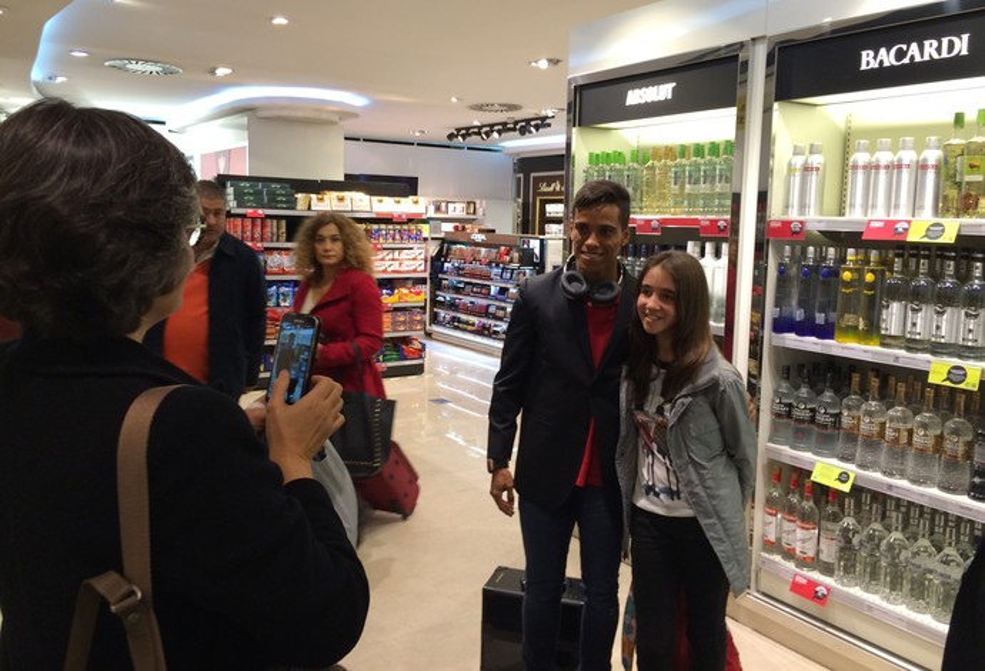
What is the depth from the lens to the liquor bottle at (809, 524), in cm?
307.6
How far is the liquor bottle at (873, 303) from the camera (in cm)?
285.7
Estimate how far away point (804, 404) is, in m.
3.062
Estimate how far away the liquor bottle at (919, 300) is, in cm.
269.5
